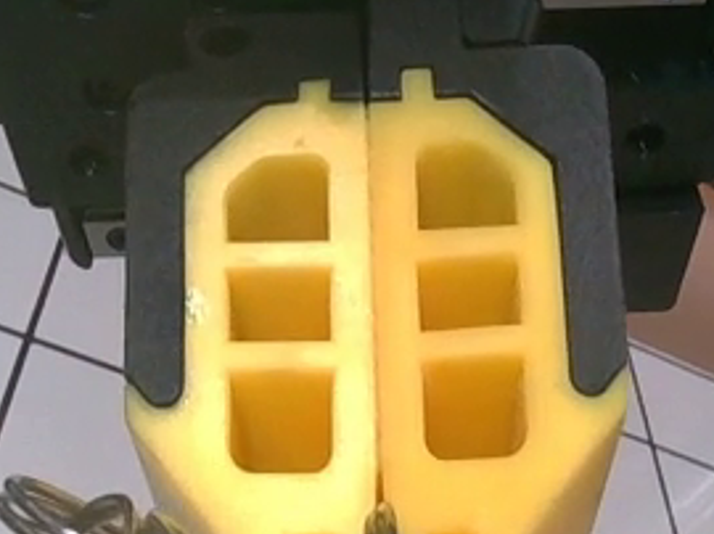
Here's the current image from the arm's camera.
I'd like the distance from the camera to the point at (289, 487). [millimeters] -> 98 millimeters.
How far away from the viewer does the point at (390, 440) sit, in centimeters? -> 10.0 centimeters.
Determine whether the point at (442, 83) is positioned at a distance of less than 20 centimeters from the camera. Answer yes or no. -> Yes.
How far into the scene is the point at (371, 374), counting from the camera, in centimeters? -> 10.2 centimeters.
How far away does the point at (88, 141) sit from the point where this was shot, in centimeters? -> 14.4 centimeters.
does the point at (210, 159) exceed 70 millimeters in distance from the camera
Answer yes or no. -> Yes.
